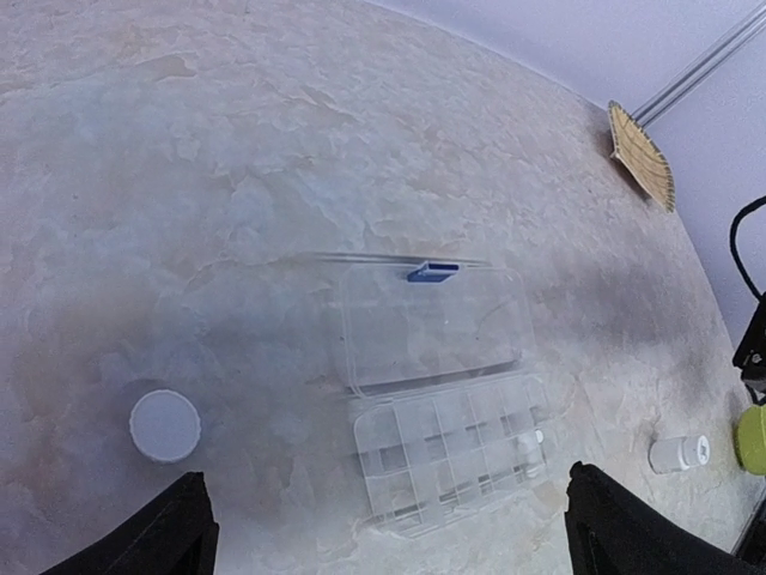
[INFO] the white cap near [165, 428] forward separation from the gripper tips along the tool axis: 4.4 centimetres
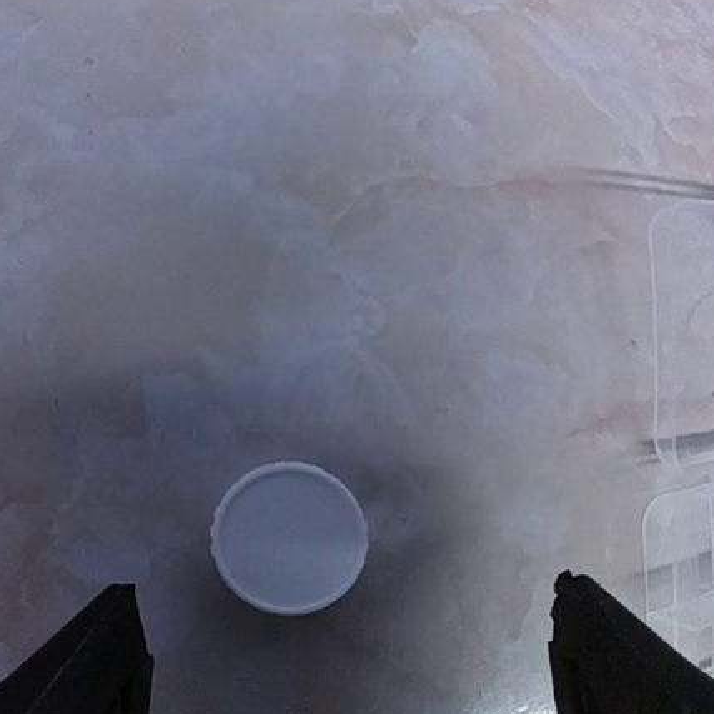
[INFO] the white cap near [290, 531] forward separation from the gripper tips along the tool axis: 1.4 centimetres
